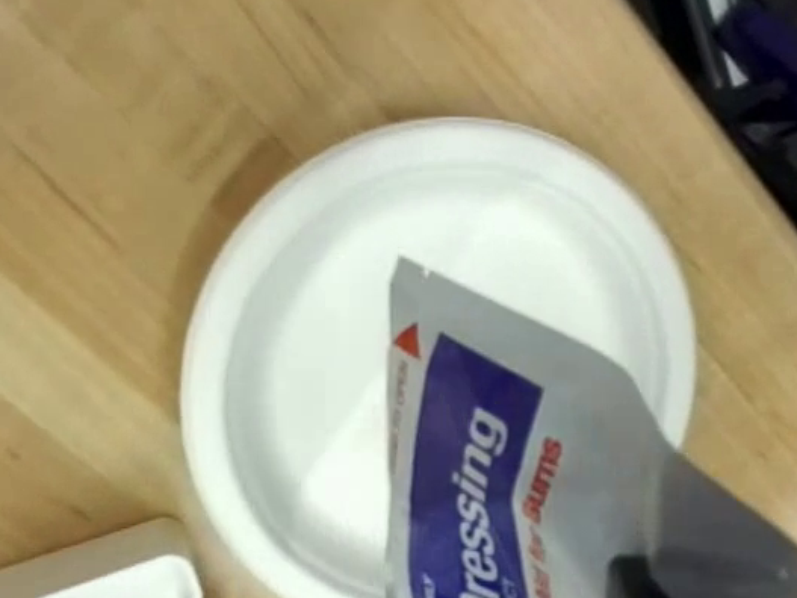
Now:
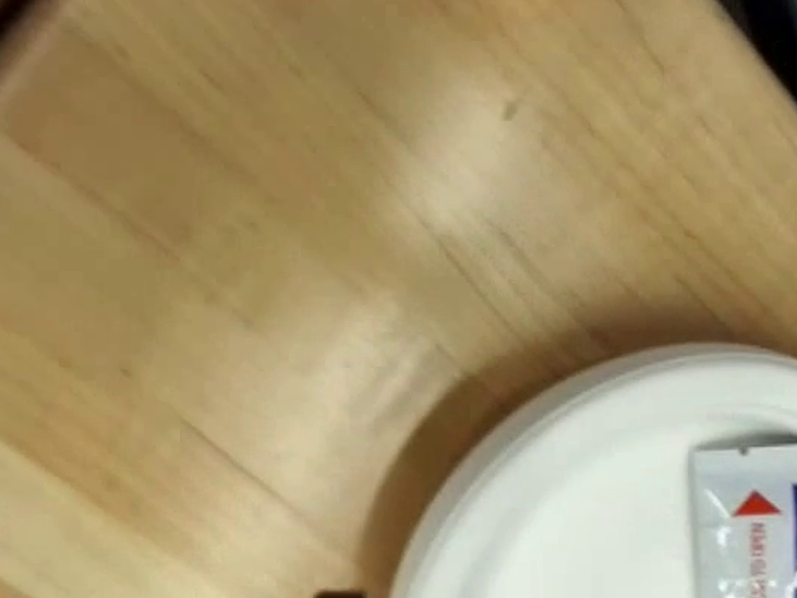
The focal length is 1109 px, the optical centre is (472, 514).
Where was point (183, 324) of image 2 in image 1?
[15, 57]
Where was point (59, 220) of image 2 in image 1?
out of view
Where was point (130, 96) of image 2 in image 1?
out of view
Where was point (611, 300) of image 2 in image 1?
[404, 85]
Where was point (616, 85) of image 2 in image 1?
out of view
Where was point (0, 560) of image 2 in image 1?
out of view
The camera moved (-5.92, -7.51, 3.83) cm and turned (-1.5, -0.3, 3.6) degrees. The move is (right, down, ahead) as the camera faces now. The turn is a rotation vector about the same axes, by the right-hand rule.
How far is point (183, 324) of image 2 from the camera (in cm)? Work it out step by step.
Same point in image 1: (15, 57)
Lens distortion: small
Without the rotation = (15, 57) rotated by (1.5, 0.3, -3.6) degrees = (-12, 54)
Disparity in y = 54 - 324 = -270 px
Pixels from centre = 54 - 514 = -460 px
Depth = (focal length · move down - pixels from centre · move ahead) / disparity = (1109 · (-7.51) - (-460) · 3.83) / (-270) = (-8328.59 - (-1761.8)) / (-270) = -6566.79 / (-270) = 24.3 cm
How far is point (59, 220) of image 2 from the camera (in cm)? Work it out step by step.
Same point in image 1: out of view, so can't triangulate
Depth by eye ≈ 22.9 cm
